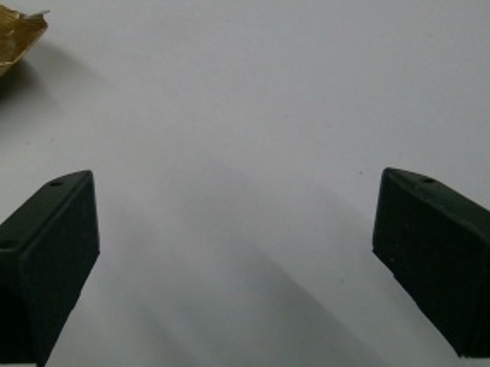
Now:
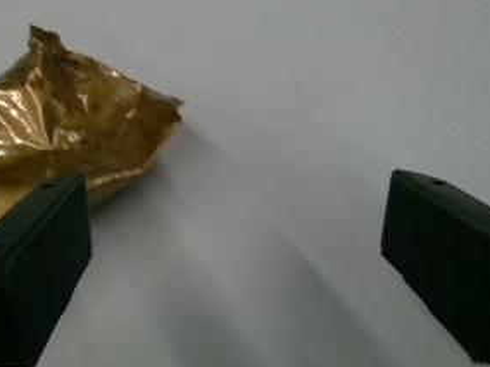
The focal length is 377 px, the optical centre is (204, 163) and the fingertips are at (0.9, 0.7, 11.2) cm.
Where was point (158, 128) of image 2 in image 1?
[28, 36]
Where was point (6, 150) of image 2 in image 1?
out of view
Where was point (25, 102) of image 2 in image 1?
out of view
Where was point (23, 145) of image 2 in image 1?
out of view
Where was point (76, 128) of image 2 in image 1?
out of view
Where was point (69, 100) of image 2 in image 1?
out of view
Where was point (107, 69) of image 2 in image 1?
out of view
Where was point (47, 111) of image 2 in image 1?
out of view
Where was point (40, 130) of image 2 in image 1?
out of view
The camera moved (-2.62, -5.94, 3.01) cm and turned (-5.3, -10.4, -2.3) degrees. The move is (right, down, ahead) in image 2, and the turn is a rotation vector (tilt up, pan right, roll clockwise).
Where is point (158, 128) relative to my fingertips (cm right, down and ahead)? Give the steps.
Match in image 1: (28, 36)
Lens distortion: small
Without the rotation = (28, 36) rotated by (5.3, 10.4, 2.3) degrees = (107, 0)
Shift in y = 0 − 128 = -128 px
Pixels from centre = 0 − 163 = -163 px
Depth = (focal length × move down − pixels from centre × move ahead) / shift = (377 × (-5.94) − (-163) × 3.01) / (-128) = (-2239.38 − (-490.63)) / (-128) = -1748.75 / (-128) = 13.7 cm
Right of the camera = (x − centre x) × depth / focal length = (158 − 204) × 13.7 / 377 = -1.7 cm
Down from the camera = (y − centre y) × depth / focal length = (128 − 163) × 13.7 / 377 = -1.3 cm
Offset = (right, down, depth) − fingertips = (-1.7, -1.3, 13.7) − (0.9, 0.7, 11.2) = (-2.6, -2.0, 2.5) cm
If I closed now, would that point be between the fingertips? no
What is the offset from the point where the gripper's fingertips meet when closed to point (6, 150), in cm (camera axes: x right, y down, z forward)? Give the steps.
Match in image 1: out of view, so can't triangulate
Depth by eye ≈ 13.6 cm
Right of the camera = (x − centre x) × depth / focal length = (6 − 204) × 13.6 / 377 = -7.1 cm
Down from the camera = (y − centre y) × depth / focal length = (150 − 163) × 13.6 / 377 = -0.5 cm
Offset = (right, down, depth) − fingertips = (-7.1, -0.5, 13.6) − (0.9, 0.7, 11.2) = (-8.0, -1.2, 2.4) cm
If I closed now, would that point be between the fingertips? no
